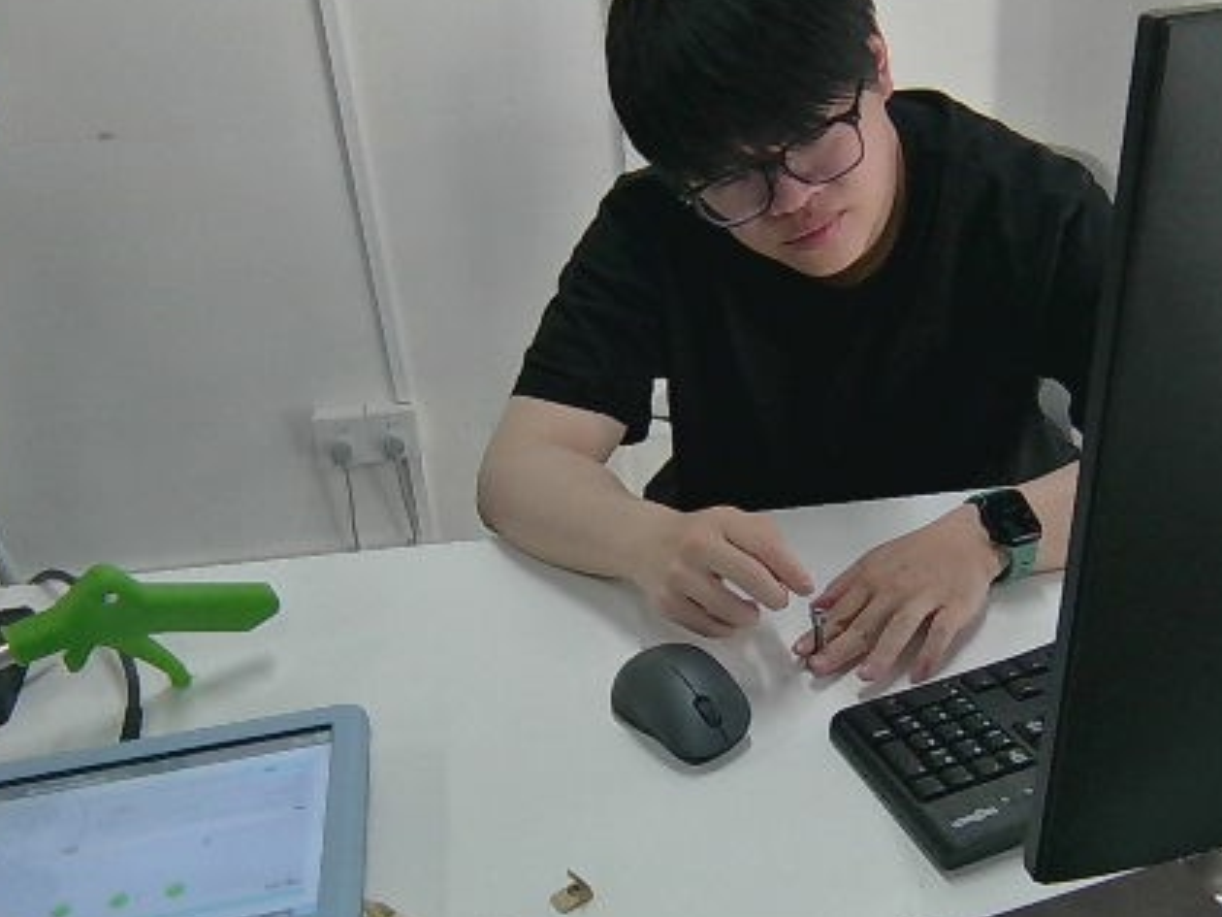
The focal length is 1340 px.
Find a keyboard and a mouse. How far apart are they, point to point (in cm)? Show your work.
Keyboard: pixel (944, 749), depth ≈ 77.8 cm
Mouse: pixel (673, 691), depth ≈ 82.0 cm
Gap in the image plane ≈ 16.2 cm
Depth gap = 82.0 - 77.8 = 4.2 cm
Total distance = √(gap in the image plane² + depth gap²) = √(16.2² + 4.2²) = 16.7 cm
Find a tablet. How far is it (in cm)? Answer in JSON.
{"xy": [59, 903], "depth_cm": 68.7}
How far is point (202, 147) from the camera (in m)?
2.040
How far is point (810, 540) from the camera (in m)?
1.044
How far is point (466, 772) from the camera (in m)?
0.809
